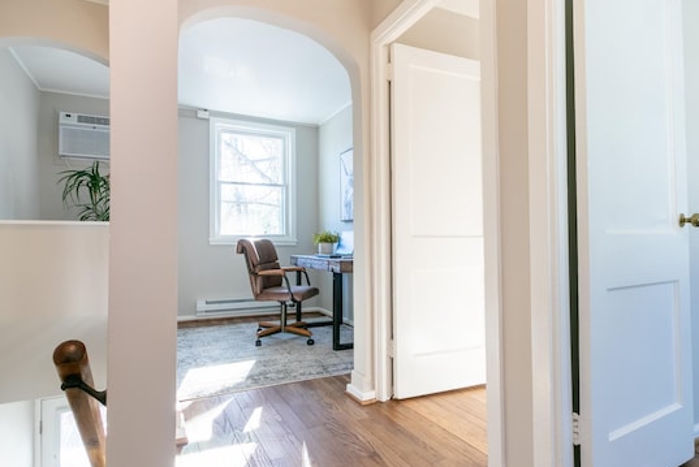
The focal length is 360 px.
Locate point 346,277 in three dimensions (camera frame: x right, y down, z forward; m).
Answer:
(-0.04, 0.50, 4.07)

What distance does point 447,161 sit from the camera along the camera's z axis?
2.22m

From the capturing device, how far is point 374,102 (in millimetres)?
2078

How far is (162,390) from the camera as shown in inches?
30.8

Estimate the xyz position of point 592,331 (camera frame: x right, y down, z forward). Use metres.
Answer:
(0.75, 0.30, 1.17)

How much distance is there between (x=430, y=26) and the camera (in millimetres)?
2275

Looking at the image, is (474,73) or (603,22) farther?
(474,73)

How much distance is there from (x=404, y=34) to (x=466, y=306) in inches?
65.8

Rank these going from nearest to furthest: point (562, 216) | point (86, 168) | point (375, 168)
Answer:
point (562, 216), point (375, 168), point (86, 168)

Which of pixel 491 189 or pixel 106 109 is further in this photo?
pixel 106 109

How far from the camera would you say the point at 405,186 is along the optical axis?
6.81 ft

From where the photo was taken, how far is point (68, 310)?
1.65 metres

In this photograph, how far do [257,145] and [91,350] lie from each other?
10.3 ft

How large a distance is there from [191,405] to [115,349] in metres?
1.44

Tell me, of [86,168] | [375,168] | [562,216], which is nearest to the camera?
[562,216]

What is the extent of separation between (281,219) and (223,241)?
79 centimetres

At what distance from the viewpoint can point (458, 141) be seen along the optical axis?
2.26 meters

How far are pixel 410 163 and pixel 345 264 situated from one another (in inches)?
39.9

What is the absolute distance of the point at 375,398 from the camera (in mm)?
2034

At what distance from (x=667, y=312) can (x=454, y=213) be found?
1.05 metres

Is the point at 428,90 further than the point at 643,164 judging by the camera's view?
Yes

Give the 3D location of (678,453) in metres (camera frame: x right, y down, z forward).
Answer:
(1.22, 0.82, 1.42)

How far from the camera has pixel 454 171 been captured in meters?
2.25
